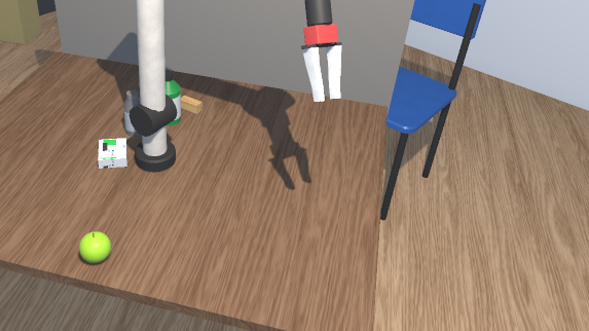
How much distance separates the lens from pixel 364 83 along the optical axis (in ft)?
5.626

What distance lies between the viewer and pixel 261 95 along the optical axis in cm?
167.1

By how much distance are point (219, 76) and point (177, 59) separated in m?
0.147

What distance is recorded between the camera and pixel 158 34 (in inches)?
45.02

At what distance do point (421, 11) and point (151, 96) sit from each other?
1404 millimetres

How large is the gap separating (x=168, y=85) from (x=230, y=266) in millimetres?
546

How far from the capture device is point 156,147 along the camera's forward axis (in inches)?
51.92

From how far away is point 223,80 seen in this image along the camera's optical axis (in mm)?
1716

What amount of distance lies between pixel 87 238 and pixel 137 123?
315 millimetres

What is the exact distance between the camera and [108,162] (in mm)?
1323

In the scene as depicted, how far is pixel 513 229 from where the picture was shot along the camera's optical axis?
95.04 inches

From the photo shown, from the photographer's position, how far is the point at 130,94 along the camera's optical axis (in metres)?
1.384

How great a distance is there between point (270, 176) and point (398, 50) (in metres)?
0.563

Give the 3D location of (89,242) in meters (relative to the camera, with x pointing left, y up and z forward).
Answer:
(0.397, -0.150, 1.070)

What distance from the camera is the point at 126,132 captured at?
56.79 inches

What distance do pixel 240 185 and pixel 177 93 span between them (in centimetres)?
31.9

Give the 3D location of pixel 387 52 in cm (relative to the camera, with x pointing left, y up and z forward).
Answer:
(-26.5, 32.5, 164.4)

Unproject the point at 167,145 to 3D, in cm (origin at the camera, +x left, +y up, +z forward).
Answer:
(31.5, 4.9, 137.1)
